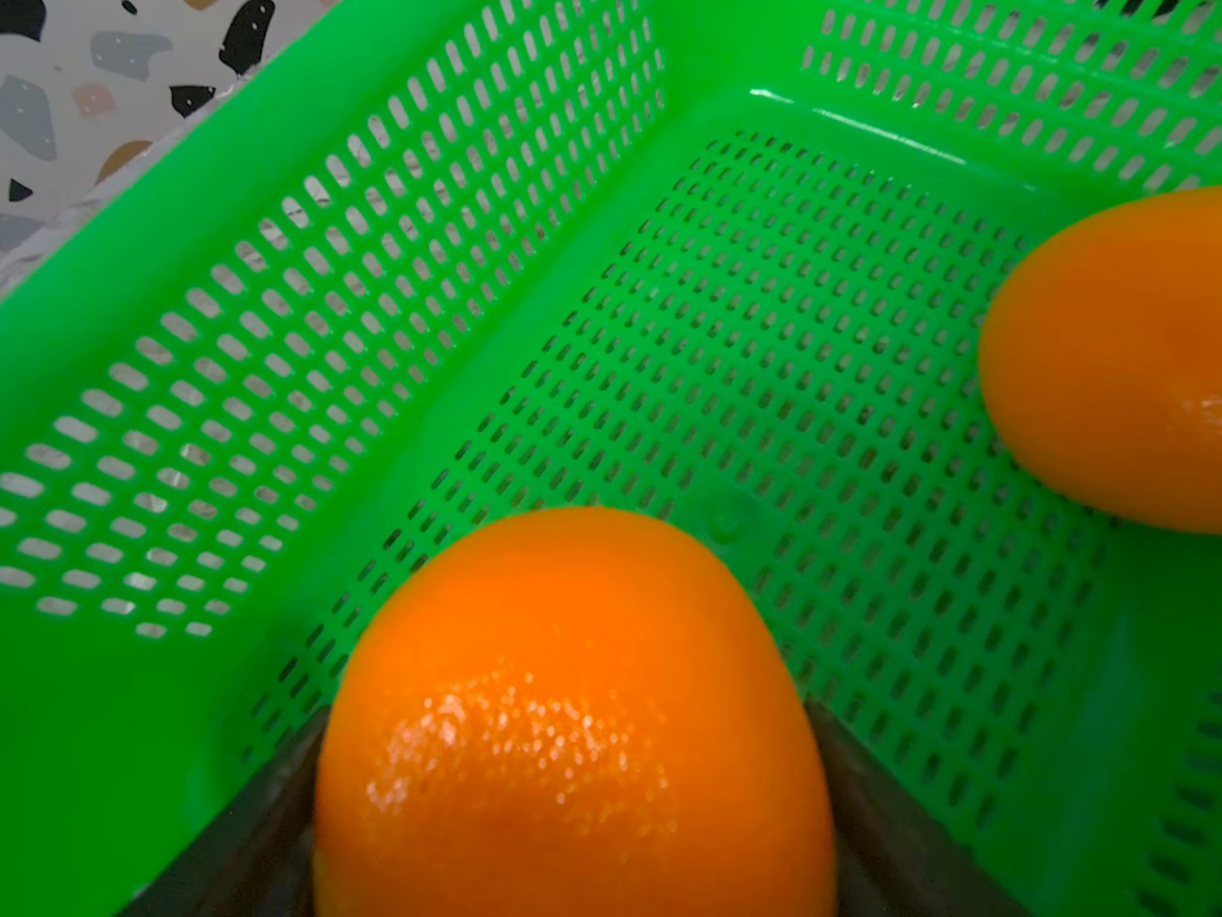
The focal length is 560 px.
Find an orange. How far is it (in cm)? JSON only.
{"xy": [569, 756], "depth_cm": 6.7}
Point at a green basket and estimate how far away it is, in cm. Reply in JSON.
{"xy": [596, 235], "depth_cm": 20.8}
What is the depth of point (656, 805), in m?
0.07
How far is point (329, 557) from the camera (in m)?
0.17
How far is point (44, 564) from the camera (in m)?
0.13
